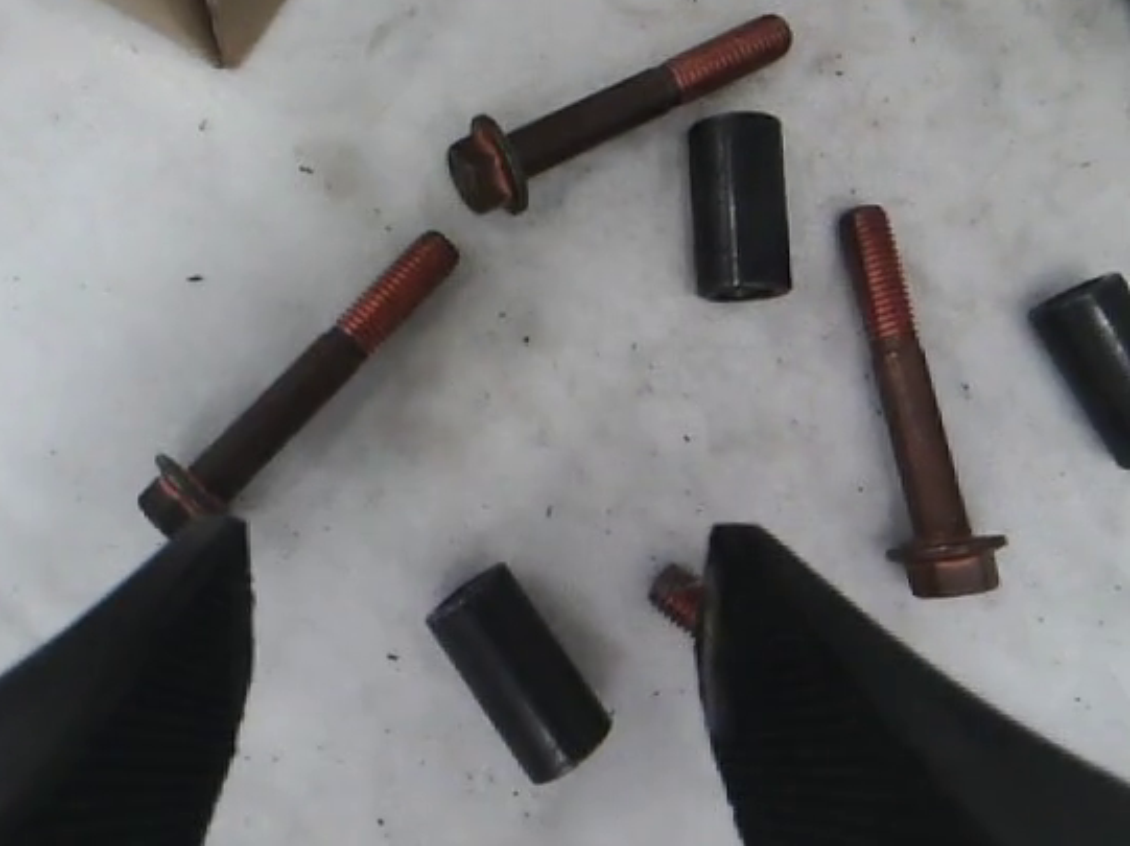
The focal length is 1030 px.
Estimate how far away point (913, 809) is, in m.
0.07
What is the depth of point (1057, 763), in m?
0.07
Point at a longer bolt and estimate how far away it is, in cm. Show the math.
Location: (203, 489)
Edge pixels: (151, 518), (459, 258)
Apparent span = sqrt((459 - 151)^2 + (518 - 258)^2) = 403 px
Actual span ≈ 7.2 cm
Depth = focal length * actual span / apparent span = 1030 * 7.2 / 403 = 18.4 cm
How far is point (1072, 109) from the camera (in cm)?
21.3
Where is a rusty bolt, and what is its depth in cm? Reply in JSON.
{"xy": [677, 590], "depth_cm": 18.7}
